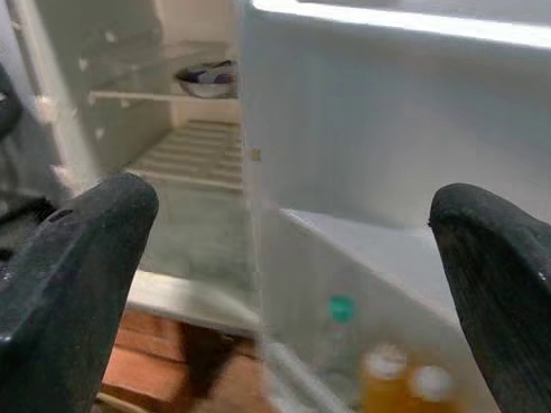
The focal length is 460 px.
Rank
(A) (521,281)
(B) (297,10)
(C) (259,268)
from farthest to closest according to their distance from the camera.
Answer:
(C) (259,268) > (B) (297,10) > (A) (521,281)

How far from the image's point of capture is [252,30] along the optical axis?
393 millimetres

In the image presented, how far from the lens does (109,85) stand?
796 millimetres

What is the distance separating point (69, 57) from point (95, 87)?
0.246 ft

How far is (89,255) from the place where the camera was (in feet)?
0.227

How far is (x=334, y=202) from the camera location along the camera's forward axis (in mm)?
481

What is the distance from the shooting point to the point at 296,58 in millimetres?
417

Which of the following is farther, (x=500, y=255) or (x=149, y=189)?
(x=149, y=189)

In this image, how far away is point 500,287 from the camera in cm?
7.8

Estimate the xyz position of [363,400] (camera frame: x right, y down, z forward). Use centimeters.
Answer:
(9.9, 21.9, 53.4)

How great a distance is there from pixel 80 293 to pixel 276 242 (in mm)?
458

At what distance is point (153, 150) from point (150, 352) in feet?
1.418

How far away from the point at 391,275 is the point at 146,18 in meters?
0.747

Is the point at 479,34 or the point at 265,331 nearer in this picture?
the point at 479,34

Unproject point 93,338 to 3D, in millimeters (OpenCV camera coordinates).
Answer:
(-29, 21, 73)

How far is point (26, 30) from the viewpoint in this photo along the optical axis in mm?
638

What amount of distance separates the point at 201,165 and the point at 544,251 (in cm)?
80.4

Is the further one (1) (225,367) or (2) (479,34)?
(1) (225,367)

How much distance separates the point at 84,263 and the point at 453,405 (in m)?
0.486

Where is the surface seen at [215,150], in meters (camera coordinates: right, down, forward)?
(-0.120, -0.112, 0.894)

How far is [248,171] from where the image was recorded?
48.1 cm

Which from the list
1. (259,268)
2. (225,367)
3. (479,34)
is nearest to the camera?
(479,34)

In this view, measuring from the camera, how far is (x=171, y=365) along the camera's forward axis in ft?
3.175
